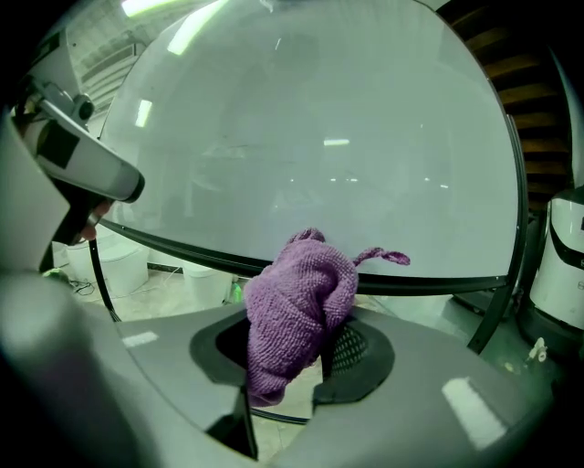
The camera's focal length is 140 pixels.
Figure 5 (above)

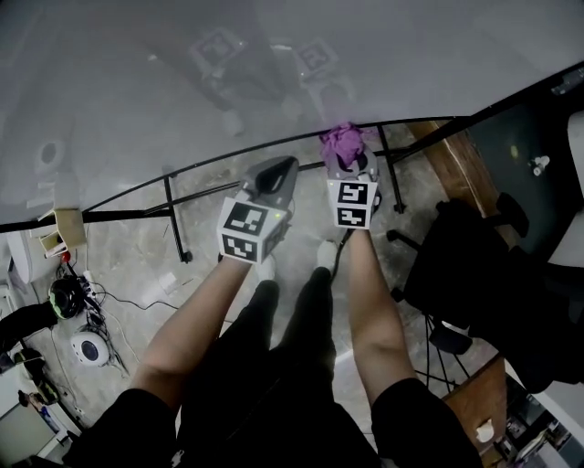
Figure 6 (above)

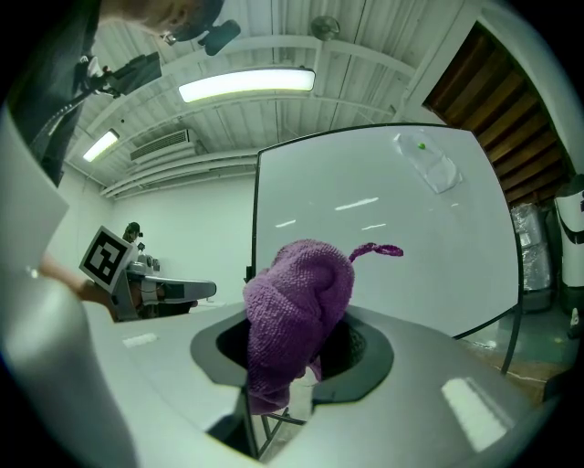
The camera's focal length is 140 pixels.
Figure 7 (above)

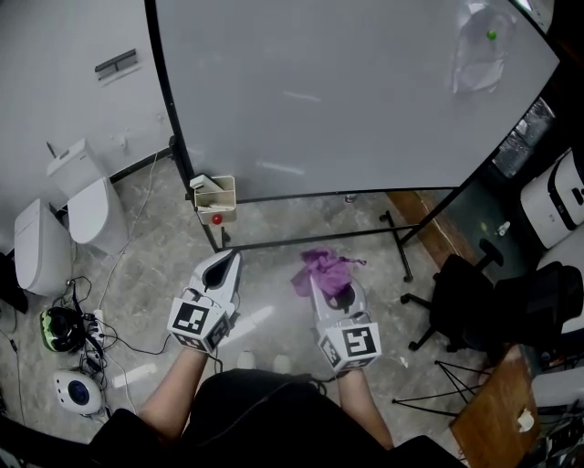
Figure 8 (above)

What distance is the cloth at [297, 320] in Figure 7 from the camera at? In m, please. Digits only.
0.059
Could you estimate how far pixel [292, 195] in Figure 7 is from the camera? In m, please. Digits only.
0.551
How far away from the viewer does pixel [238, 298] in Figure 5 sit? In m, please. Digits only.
1.094
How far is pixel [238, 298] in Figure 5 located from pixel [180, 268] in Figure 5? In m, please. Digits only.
0.815
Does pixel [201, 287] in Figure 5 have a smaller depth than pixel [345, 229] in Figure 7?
no
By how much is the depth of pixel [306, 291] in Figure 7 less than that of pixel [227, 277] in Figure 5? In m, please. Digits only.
1.061
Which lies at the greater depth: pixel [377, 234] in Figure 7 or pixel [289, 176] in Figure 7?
pixel [289, 176] in Figure 7
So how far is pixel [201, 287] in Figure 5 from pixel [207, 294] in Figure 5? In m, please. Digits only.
0.087
